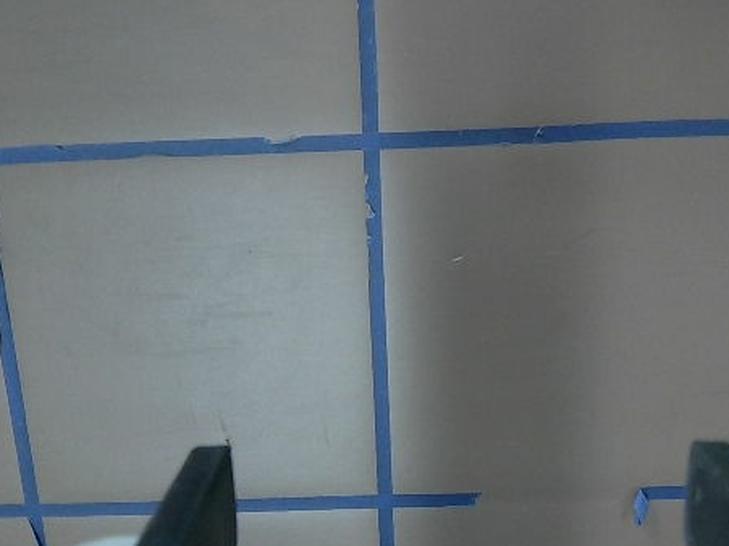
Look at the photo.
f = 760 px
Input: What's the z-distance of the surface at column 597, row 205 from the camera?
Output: It's roughly 451 millimetres from the lens.
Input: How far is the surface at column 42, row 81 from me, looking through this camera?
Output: The depth is 458 millimetres.
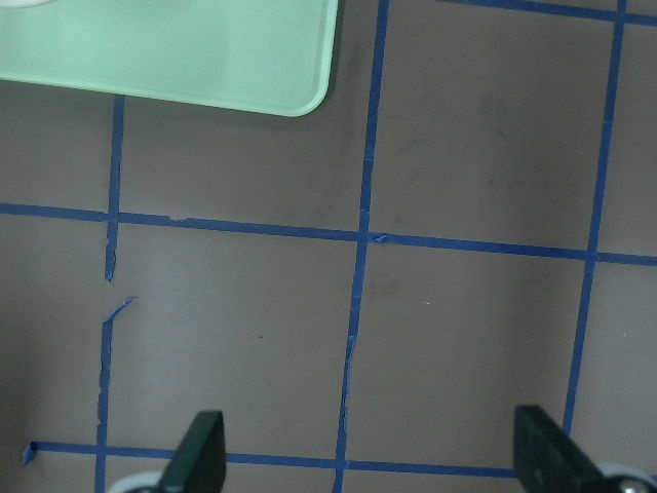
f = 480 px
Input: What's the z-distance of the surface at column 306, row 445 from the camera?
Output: It's roughly 489 millimetres from the lens.
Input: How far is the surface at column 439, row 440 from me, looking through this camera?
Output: The depth is 496 millimetres.
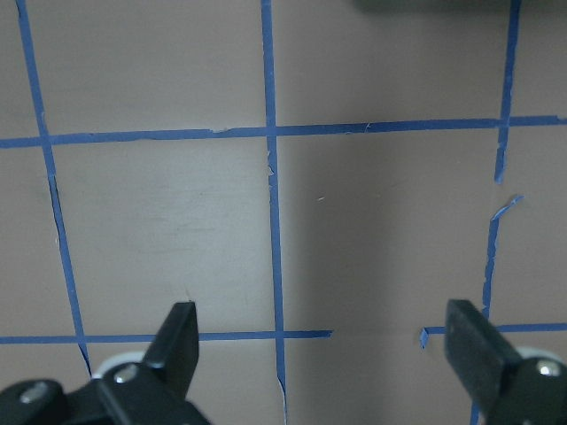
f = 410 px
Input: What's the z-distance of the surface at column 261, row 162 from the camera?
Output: It's roughly 436 millimetres from the lens.
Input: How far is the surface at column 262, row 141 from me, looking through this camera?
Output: The depth is 431 millimetres.
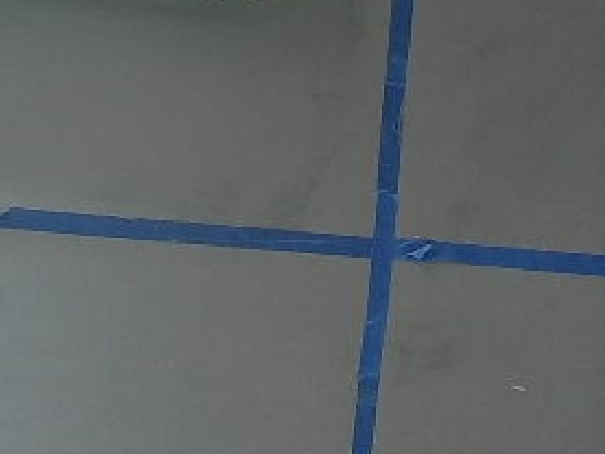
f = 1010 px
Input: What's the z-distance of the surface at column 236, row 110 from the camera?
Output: It's roughly 466 millimetres from the lens.
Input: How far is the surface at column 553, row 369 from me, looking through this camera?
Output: The depth is 478 millimetres.
